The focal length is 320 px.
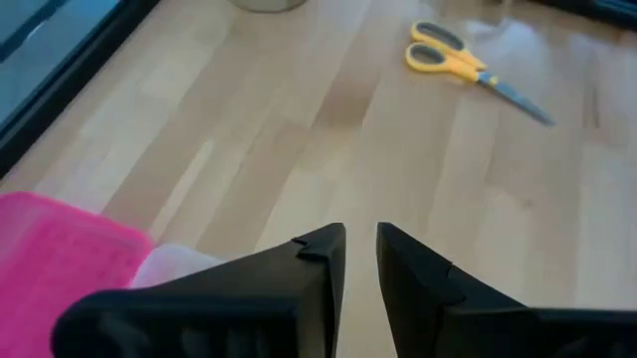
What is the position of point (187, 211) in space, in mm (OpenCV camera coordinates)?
(-122, 27, 293)

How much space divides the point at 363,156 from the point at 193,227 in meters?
0.176

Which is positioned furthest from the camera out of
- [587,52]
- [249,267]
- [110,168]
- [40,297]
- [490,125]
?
[587,52]

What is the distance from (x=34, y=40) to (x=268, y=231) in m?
0.336

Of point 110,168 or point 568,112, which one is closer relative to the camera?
point 110,168

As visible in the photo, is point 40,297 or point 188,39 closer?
point 40,297

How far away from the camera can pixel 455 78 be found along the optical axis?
37.9 cm

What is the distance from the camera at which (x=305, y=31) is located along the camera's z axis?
1.293 feet

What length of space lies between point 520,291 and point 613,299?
0.086 m

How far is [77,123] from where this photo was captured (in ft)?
1.058

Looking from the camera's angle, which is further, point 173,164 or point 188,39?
point 188,39

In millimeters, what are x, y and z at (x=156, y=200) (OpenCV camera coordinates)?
(-152, 17, 295)

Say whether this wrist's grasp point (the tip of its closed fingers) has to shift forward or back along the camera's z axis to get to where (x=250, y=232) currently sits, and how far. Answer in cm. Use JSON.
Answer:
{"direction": "forward", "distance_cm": 17.9}

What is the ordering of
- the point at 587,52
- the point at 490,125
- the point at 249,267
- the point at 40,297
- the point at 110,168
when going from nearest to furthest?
the point at 249,267
the point at 40,297
the point at 110,168
the point at 490,125
the point at 587,52

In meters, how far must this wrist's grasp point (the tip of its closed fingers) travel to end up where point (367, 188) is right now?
0.208

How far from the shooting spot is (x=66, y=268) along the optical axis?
0.865 ft

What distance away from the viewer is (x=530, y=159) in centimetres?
34.0

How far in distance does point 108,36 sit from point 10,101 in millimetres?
117

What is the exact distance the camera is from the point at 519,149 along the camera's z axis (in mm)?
344

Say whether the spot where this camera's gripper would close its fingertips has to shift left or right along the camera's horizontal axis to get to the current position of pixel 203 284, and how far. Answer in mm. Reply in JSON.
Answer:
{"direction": "left", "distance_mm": 30}

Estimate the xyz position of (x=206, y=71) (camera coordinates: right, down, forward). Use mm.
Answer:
(-129, -125, 359)

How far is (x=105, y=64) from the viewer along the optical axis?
355mm

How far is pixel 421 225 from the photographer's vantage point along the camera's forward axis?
0.992 ft

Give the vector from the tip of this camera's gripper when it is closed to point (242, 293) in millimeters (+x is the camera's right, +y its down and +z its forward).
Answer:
(-23, -1, -59)

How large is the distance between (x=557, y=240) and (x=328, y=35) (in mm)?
333

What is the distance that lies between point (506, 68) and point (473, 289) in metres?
0.414

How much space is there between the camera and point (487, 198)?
318mm
